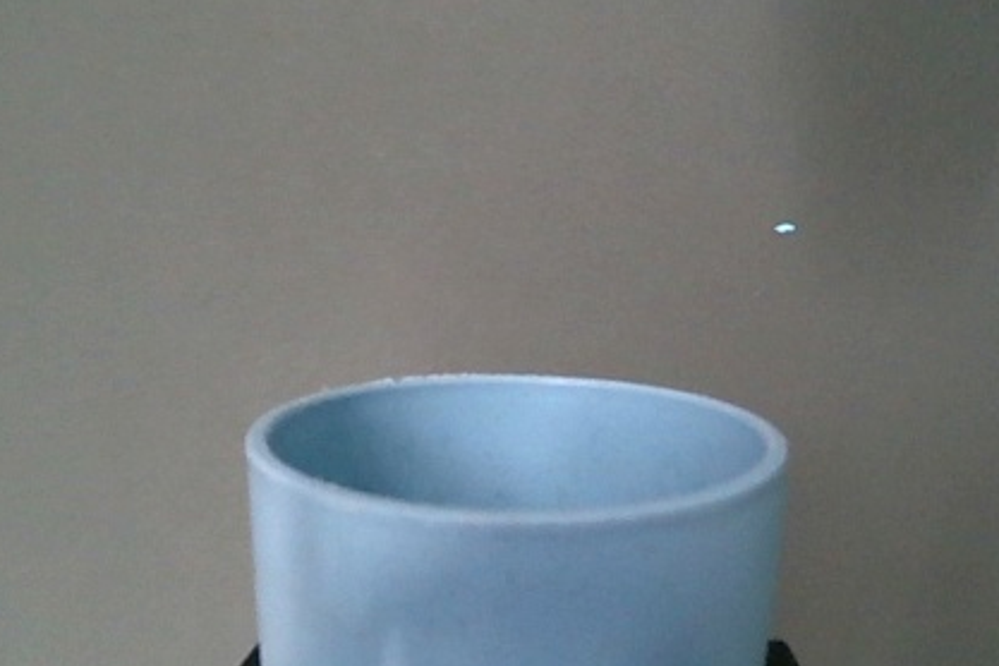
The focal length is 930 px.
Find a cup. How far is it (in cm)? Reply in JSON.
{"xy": [518, 568], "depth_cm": 9.7}
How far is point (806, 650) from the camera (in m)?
0.43
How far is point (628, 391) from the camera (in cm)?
16.7
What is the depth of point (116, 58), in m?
0.38
